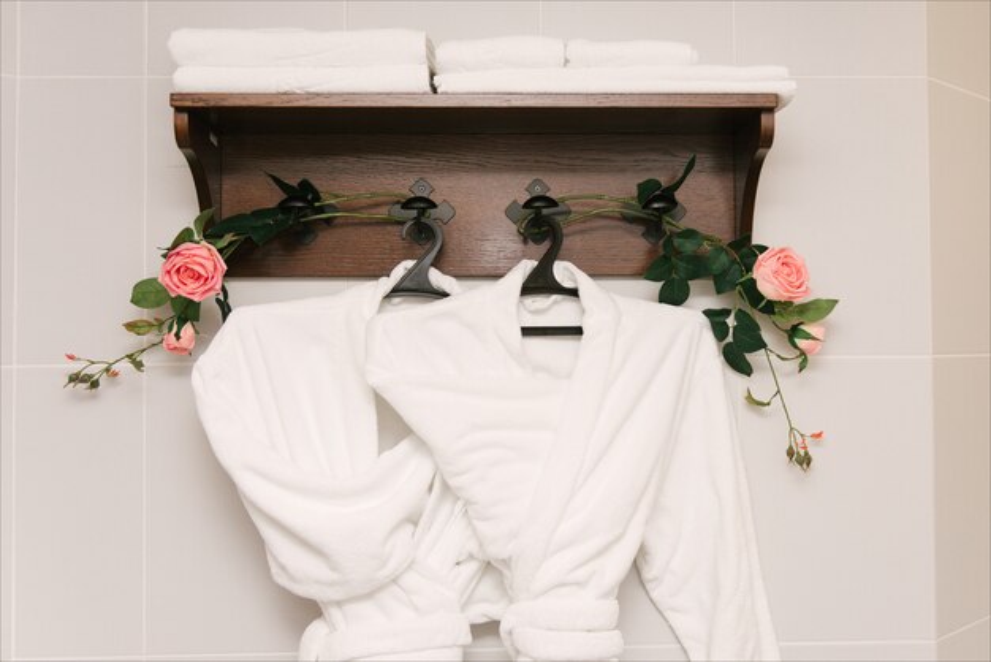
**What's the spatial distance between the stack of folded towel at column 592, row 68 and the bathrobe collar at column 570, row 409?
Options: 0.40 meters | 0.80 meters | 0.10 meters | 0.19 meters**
0.40 meters

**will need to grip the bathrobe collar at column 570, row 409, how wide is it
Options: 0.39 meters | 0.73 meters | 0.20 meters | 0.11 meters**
0.11 meters

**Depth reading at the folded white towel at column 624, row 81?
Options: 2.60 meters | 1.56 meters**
1.56 meters

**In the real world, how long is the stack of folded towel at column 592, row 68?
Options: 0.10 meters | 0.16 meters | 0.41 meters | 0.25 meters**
0.41 meters

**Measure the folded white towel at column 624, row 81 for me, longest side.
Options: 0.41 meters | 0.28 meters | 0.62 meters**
0.41 meters

